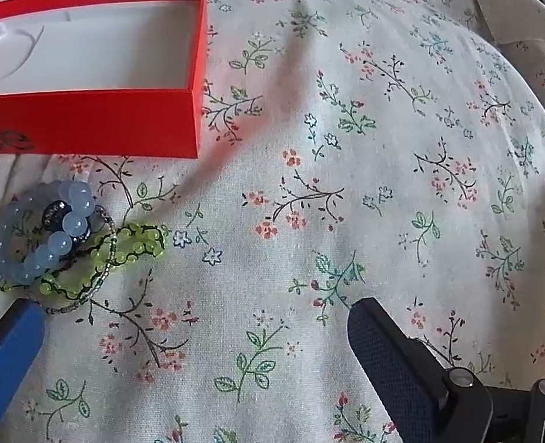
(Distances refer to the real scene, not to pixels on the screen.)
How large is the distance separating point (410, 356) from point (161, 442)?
118mm

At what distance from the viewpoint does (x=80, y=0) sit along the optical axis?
0.176m

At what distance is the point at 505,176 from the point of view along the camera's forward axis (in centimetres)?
24.2

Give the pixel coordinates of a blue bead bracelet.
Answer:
(51, 242)

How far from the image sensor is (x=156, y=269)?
17.4 centimetres

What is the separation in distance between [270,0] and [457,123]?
0.609ft

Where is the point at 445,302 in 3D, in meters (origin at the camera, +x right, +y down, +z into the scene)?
(0.106, 0.049, 0.197)

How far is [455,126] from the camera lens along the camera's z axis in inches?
10.00

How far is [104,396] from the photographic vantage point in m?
0.140

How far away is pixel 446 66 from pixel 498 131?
7.4cm

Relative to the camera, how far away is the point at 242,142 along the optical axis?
0.672ft

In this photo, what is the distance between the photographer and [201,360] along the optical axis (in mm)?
156

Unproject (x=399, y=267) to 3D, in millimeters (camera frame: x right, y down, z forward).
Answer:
(74, 27, 200)

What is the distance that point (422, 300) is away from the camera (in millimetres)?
195

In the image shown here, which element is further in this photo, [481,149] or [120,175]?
[481,149]

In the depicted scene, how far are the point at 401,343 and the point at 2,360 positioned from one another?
103mm

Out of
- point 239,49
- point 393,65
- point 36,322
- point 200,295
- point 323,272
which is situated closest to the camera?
point 36,322

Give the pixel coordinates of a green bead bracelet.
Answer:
[134, 244]

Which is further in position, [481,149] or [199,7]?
[481,149]
